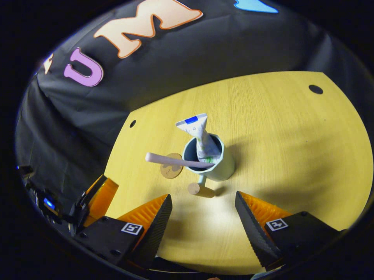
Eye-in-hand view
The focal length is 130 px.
Prompt: Of the two, the round brown coaster at <170, 171> and the tabletop at <287, 156>, which is closest to the camera?
Response: the tabletop

Prompt: When you look at this picture and think about how far things are from the camera, which would you say is nearer, the yellow wooden desk at <283, 128> or point <99, 143>?
Response: the yellow wooden desk at <283, 128>

Prompt: Does the pale blue cup at <224, 169> sit beyond the 300mm mark from the camera?
Response: no

Prompt: The yellow wooden desk at <283, 128> to point <215, 53>, how far?
Response: 374mm

Prompt: Let me know the depth of point <290, 102>.
Response: 259mm

Prompt: hey which is further back, point <176, 195> or point <220, 161>
Response: point <176, 195>

